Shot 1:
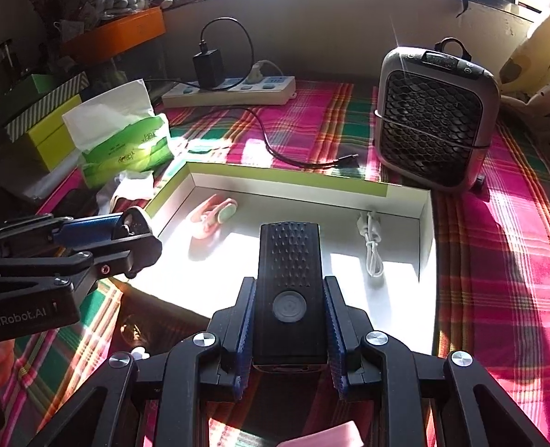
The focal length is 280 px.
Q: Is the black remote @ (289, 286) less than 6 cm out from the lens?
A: no
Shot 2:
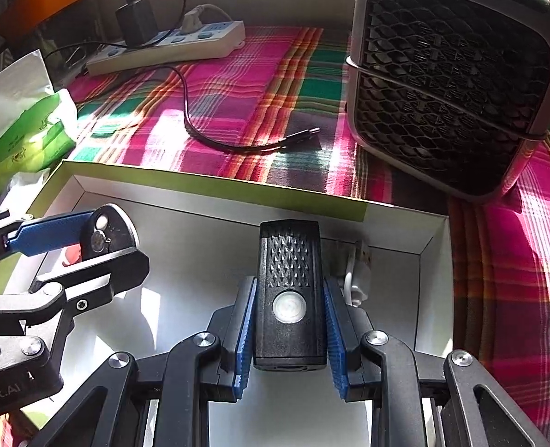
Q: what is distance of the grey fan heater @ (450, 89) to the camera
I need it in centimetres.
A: Estimated at 10.3 cm.
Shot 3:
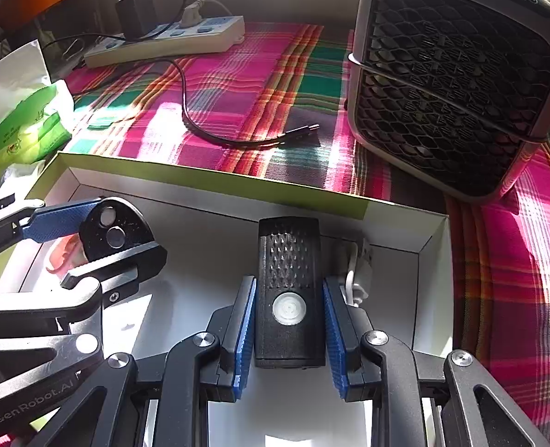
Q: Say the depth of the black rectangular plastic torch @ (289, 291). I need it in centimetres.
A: I'd estimate 10.8 cm.
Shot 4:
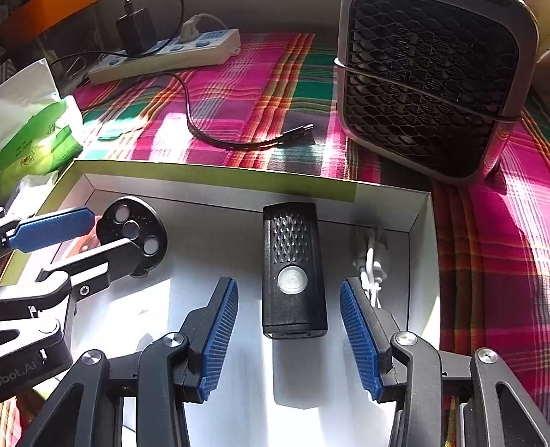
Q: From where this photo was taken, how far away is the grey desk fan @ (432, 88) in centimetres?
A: About 12.2 cm from the camera.
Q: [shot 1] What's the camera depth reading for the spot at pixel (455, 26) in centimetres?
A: It's 35.1 cm away.
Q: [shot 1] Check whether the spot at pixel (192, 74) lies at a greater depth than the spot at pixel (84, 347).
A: yes
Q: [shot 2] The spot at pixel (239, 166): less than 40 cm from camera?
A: yes
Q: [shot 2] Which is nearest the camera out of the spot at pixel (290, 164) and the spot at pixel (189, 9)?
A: Going with the spot at pixel (290, 164).
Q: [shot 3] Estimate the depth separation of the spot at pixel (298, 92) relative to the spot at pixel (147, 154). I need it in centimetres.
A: The spot at pixel (298, 92) is farther by 3.3 cm.
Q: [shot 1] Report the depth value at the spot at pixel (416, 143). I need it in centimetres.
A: Around 23.8 cm.
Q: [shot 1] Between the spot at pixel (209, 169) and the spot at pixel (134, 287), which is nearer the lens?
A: The nearer one is the spot at pixel (134, 287).
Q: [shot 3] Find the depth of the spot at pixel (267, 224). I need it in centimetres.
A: About 12.7 cm from the camera.
